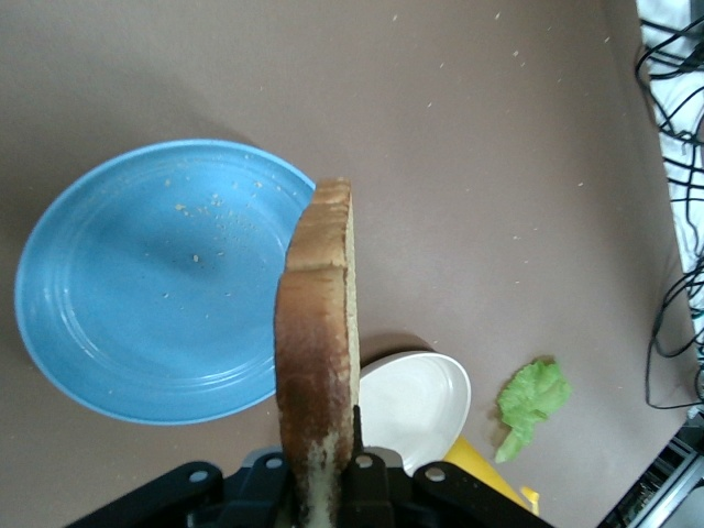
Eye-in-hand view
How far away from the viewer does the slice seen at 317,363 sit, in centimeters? 10 centimeters
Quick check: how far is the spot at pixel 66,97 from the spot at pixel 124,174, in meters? 0.05 meters
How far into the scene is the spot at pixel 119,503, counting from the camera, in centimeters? 10 centimeters
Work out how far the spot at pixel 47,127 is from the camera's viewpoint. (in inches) 9 inches
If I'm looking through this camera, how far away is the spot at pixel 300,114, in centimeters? 29 centimeters
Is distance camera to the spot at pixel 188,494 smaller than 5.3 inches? Yes
